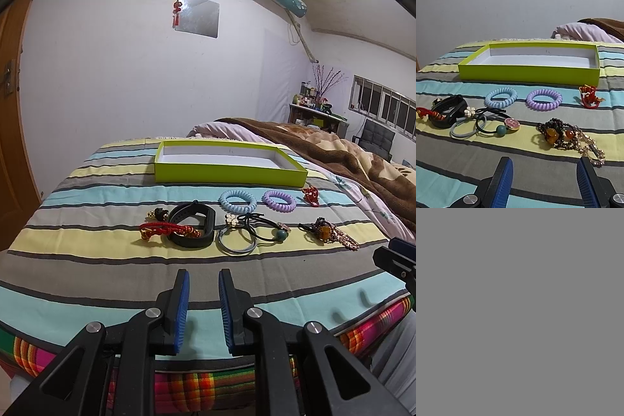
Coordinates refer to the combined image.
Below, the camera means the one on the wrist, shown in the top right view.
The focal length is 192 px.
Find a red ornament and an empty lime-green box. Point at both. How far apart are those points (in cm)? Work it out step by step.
Red ornament: at (590, 97), depth: about 28.1 cm
Empty lime-green box: at (529, 72), depth: about 33.4 cm
Difference across the image: about 10.7 cm
Depth difference = 33.4 - 28.1 = 5.3 cm
Total distance = sqrt(difference across the image^2 + depth difference^2) = sqrt(10.7^2 + 5.3^2) = 11.9 cm
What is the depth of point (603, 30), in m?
0.738
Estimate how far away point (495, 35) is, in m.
1.366
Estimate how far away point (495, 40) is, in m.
0.608
